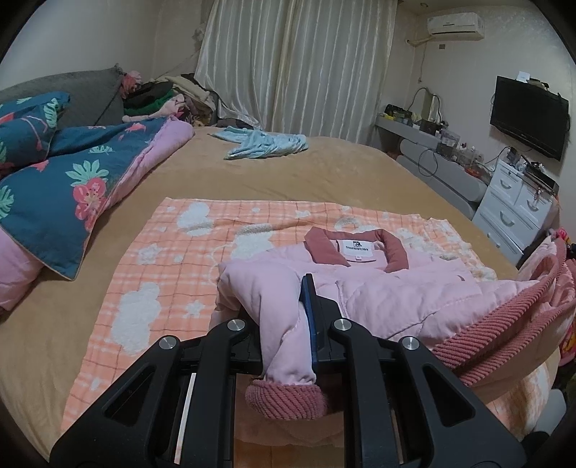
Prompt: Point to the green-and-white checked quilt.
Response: no green-and-white checked quilt in view

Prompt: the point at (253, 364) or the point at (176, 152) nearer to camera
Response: point at (253, 364)

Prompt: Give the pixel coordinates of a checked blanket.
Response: (162, 281)

